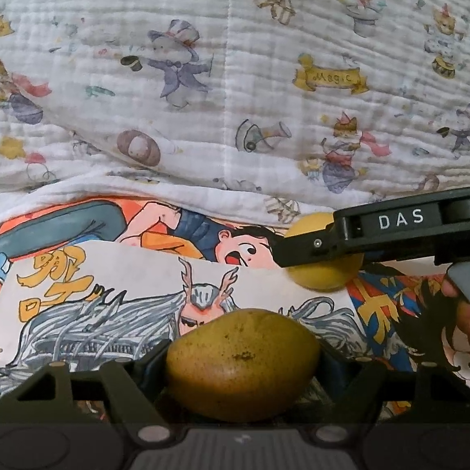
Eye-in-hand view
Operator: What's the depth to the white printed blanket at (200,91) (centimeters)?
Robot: 20.5 cm
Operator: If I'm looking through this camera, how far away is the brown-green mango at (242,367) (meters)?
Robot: 0.114 m
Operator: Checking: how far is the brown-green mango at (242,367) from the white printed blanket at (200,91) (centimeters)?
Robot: 20.4 cm
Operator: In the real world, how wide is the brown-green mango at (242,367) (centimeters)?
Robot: 6.5 cm
